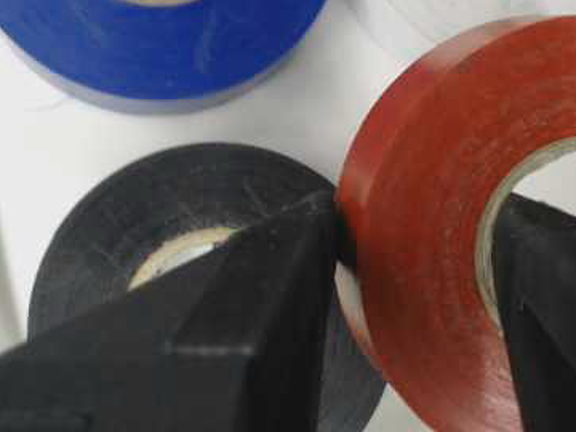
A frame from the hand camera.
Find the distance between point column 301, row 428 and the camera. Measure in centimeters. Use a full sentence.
The distance between the lens and point column 301, row 428 is 12.8cm.
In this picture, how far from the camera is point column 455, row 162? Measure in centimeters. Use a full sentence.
The distance between the lens and point column 455, row 162 is 13.6cm.
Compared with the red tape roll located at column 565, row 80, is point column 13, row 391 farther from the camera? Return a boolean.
False
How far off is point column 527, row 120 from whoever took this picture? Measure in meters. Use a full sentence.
The distance from the camera to point column 527, row 120 is 0.137m.
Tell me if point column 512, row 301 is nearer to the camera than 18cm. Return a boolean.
True
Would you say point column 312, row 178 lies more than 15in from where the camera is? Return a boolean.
False
